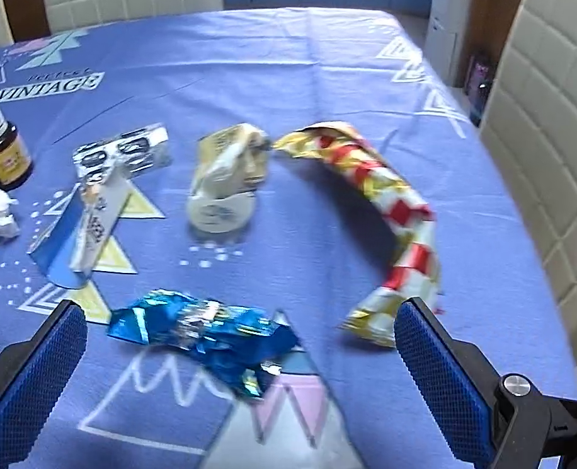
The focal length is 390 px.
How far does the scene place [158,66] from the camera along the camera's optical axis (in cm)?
39.4

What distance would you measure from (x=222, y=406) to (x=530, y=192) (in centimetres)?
47.3

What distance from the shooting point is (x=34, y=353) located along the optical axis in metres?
0.075

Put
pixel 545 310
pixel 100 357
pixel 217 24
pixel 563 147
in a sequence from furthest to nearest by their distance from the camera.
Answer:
pixel 217 24
pixel 563 147
pixel 545 310
pixel 100 357

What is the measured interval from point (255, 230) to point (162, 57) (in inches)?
11.67

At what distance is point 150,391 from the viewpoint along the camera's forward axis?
0.175 metres

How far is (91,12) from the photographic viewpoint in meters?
0.628

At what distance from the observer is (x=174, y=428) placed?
16.4 centimetres

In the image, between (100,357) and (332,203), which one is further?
(332,203)

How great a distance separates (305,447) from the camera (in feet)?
0.527

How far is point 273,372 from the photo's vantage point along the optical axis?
17.9 centimetres

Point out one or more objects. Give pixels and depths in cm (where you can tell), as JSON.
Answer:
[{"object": "long red-and-gold wrapper", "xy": [417, 233], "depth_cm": 17.4}, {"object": "crumpled blue foil wrapper", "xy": [203, 331], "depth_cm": 16.7}, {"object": "crushed yellow carton", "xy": [232, 180], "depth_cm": 22.0}, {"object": "silver packet", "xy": [121, 152]}]

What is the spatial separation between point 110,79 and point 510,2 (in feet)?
5.648

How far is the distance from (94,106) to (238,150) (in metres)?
0.222

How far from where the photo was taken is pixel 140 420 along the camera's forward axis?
0.165 m

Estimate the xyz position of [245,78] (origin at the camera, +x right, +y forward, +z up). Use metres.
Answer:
(-0.041, 0.369, 0.157)

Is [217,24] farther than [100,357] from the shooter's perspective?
Yes

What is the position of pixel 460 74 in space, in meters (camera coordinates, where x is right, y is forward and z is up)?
(0.958, 1.831, 0.833)
